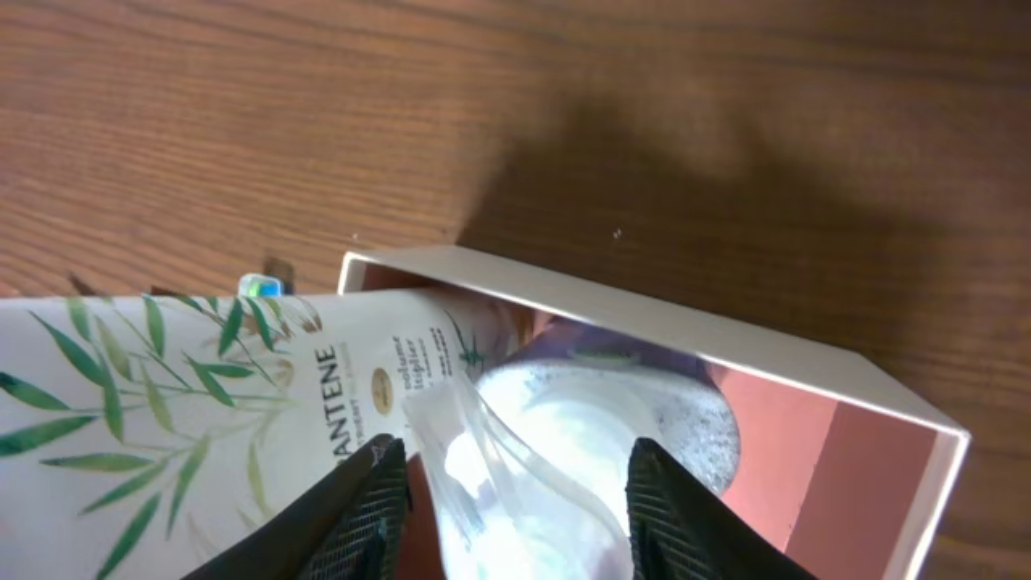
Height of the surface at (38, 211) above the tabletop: 0.0cm.
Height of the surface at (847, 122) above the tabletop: 0.0cm.
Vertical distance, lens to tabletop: 24.8cm.
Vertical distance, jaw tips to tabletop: 16.3cm.
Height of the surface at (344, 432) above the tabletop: 14.3cm.
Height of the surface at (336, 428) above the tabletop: 14.5cm.
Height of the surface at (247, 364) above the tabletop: 16.3cm.
